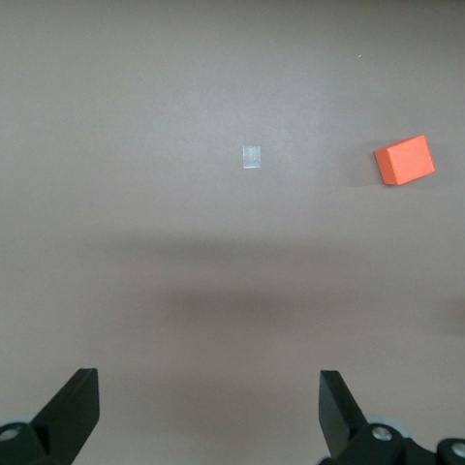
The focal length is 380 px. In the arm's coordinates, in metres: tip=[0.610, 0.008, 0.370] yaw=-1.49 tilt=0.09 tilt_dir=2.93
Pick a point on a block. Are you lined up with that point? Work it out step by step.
Block: at (406, 160)
Where the gripper would land: (233, 234)
Offset right in the picture ≈ 0.219 m
Offset up in the picture ≈ 0.099 m
Picture right, in the arm's axes = (cos(yaw), sin(yaw)) = (cos(-1.49), sin(-1.49)) = (0.081, -0.997)
Picture up, in the arm's axes = (-sin(yaw), cos(yaw)) = (0.997, 0.081)
Move = offset right · picture right + offset up · picture up = 0.219 · (0.081, -0.997) + 0.099 · (0.997, 0.081) = (0.116, -0.210) m
Goal = tip + move = (0.610, 0.008) + (0.116, -0.210) = (0.726, -0.202) m
Distance to move = √(0.116² + (-0.210)²) = 0.240 m
Lined up (within 0.02 m)? 0.240 ≥ 0.02, so no
